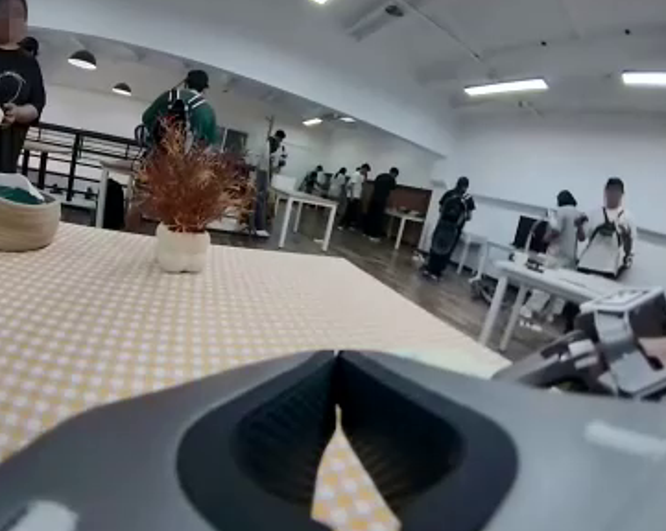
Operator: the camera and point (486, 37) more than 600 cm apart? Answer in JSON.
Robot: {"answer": false}
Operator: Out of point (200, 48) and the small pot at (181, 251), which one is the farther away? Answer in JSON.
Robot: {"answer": "point (200, 48)"}
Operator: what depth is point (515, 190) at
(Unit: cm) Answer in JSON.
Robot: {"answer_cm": 393.4}
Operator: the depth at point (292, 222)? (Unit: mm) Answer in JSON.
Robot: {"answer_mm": 4715}
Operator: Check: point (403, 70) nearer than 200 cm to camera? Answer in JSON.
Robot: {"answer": false}
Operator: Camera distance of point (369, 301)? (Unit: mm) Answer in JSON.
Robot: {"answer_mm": 605}
